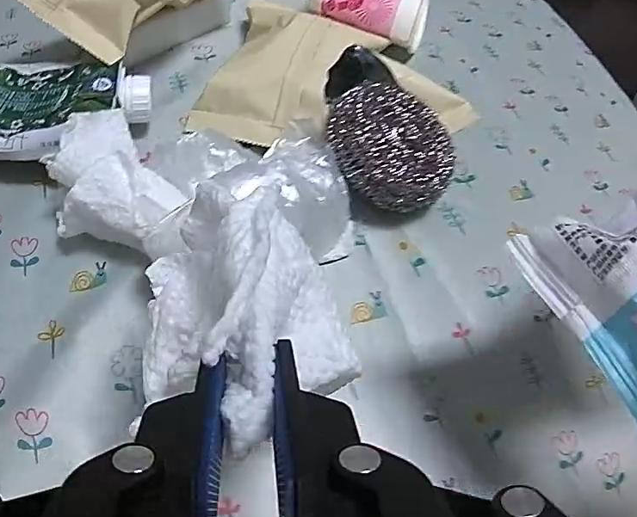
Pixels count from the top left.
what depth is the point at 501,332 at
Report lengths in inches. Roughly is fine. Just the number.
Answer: 10
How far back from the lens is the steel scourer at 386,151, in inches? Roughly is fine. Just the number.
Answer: 10
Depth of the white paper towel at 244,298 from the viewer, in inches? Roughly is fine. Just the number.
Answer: 5
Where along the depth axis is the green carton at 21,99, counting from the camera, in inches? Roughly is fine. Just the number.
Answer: 11
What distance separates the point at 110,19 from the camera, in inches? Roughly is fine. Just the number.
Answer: 10
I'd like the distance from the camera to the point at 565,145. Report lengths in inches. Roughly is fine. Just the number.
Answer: 14
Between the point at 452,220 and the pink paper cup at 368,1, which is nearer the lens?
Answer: point at 452,220
